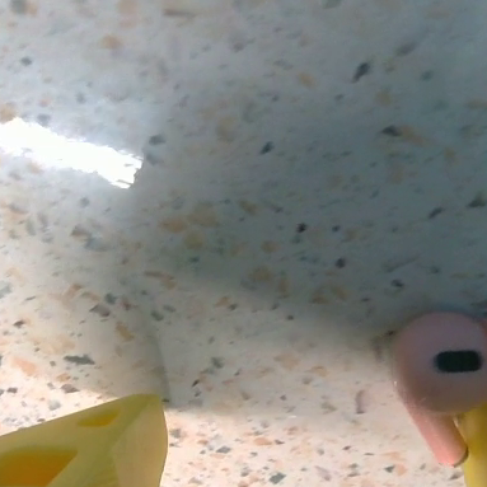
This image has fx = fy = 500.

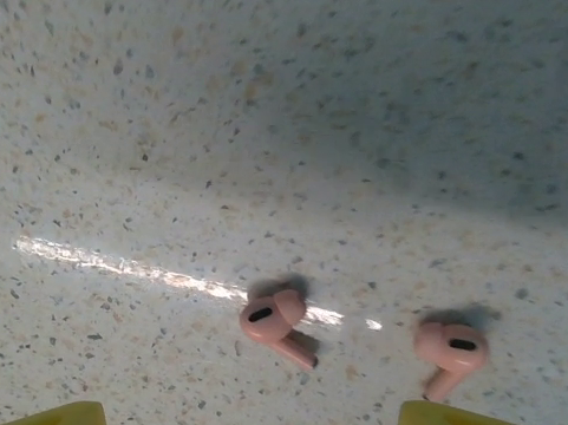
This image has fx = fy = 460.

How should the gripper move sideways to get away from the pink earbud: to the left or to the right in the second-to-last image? left
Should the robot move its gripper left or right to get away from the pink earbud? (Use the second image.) left
